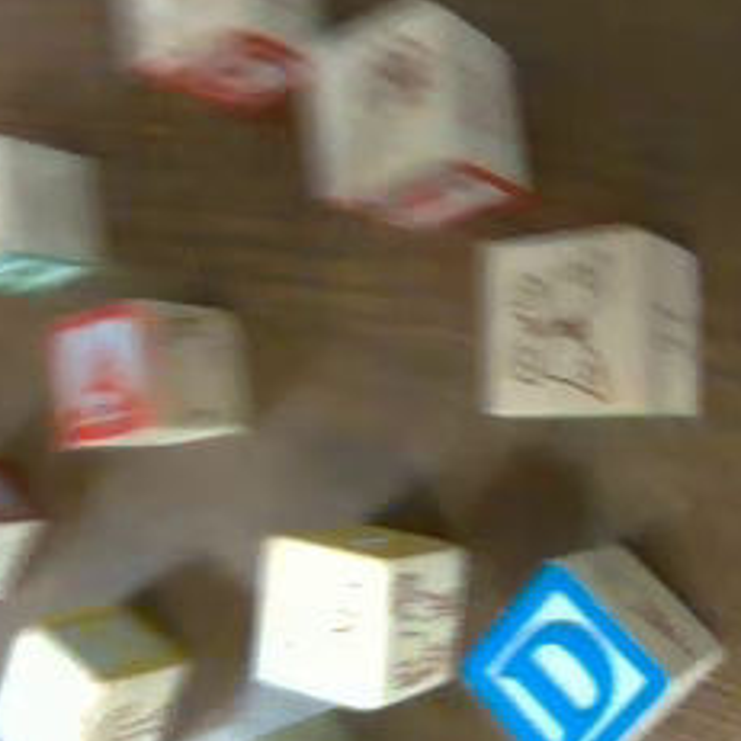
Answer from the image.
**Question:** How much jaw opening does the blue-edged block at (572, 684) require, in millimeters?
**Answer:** Somewhere near 39 mm.

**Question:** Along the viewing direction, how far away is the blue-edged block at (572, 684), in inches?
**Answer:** About 7.2 in from the camera.

